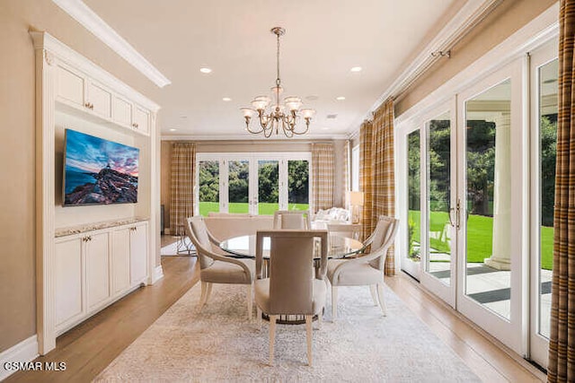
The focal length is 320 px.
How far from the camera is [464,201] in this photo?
313 centimetres

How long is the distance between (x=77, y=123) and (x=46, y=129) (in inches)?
34.6

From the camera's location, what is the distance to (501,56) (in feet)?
7.84

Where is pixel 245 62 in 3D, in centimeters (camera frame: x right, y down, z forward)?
(-50, -154, 385)

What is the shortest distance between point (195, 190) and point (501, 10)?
25.8ft

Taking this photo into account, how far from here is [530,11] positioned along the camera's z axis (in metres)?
2.11

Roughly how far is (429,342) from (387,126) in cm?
308

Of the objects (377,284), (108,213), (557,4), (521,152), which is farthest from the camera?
(108,213)

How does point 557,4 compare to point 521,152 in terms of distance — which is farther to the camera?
point 521,152

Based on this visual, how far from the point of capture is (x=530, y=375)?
6.86ft

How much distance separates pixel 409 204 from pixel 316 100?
2272 mm

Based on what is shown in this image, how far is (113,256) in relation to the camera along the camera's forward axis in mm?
3330

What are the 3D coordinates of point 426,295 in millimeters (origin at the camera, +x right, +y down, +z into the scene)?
(1626, 1221, 3789)

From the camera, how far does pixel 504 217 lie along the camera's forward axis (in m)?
2.59

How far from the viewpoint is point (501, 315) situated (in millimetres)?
2594

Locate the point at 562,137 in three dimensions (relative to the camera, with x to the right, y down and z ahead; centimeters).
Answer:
(139, -27, 164)

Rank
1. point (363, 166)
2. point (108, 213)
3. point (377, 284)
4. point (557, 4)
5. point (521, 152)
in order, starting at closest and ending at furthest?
point (557, 4)
point (521, 152)
point (377, 284)
point (108, 213)
point (363, 166)

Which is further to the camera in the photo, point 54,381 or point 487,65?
point 487,65

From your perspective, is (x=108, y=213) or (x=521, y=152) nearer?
(x=521, y=152)

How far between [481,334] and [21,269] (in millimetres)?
3564

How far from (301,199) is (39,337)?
697 cm

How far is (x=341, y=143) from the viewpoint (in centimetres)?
885

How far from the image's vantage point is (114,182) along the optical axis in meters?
3.52
